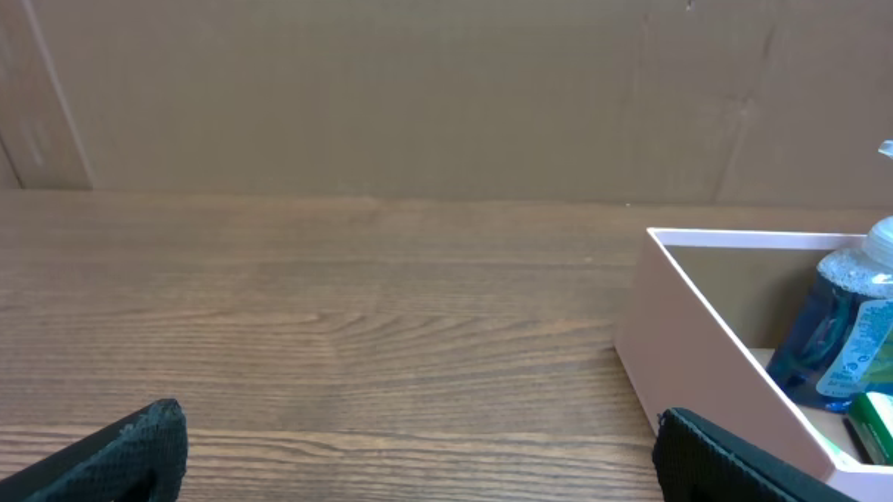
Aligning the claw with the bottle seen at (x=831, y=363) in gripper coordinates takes 0.255m to the right and 0.120m down.
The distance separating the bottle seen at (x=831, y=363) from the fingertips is 0.328m.
